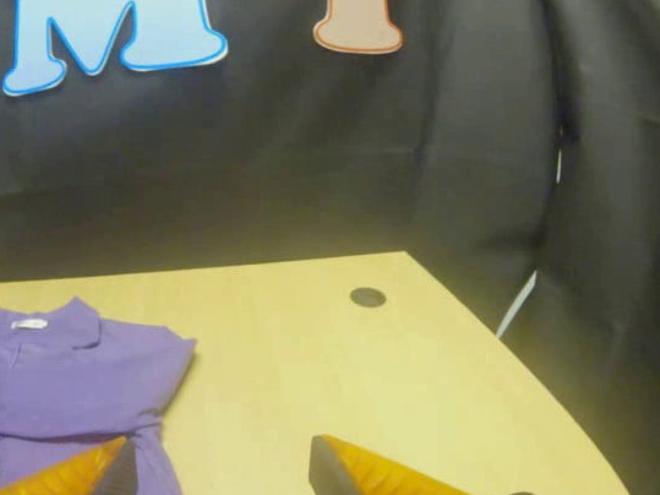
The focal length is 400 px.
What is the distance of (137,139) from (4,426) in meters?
0.46

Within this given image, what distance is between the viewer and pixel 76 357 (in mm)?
370

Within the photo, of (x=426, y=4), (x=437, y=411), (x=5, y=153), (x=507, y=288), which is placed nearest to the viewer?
(x=437, y=411)

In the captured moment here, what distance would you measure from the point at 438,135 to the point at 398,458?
55.8cm

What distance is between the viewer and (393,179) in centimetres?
66.7

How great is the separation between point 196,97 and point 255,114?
9.0cm

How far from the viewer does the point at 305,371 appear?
408mm

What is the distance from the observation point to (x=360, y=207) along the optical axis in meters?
0.67

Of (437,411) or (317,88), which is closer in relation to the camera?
(437,411)

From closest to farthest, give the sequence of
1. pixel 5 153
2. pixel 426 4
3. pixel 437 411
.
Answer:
pixel 437 411
pixel 5 153
pixel 426 4

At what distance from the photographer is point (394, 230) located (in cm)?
71.0

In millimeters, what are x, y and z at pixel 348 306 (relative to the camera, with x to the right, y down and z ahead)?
(27, 92, 538)

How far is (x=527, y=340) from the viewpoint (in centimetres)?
69.7

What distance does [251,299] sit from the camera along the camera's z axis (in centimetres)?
53.7

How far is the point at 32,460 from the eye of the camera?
0.717ft

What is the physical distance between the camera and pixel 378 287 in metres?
0.60

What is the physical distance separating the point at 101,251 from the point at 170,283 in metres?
0.14

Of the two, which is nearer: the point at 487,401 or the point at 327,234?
the point at 487,401

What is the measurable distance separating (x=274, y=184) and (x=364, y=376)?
1.163ft

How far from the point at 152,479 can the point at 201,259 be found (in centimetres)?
42.8

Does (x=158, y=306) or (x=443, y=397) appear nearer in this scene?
(x=443, y=397)

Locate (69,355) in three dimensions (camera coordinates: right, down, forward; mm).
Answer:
(-300, 147, 371)

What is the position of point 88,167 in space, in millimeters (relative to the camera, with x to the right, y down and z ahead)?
(-351, -144, 495)
